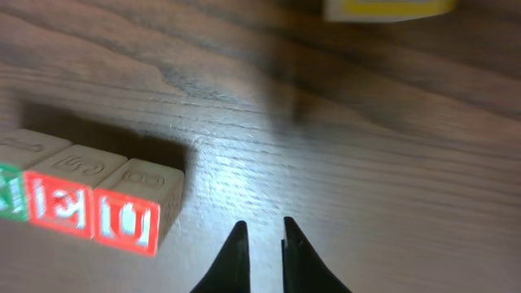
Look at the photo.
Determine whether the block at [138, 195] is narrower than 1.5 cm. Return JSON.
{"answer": false}
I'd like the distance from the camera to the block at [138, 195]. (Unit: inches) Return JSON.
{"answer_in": 4.4}
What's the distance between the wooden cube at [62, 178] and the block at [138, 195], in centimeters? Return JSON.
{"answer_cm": 3.3}
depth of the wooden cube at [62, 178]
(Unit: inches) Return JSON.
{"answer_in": 4.3}
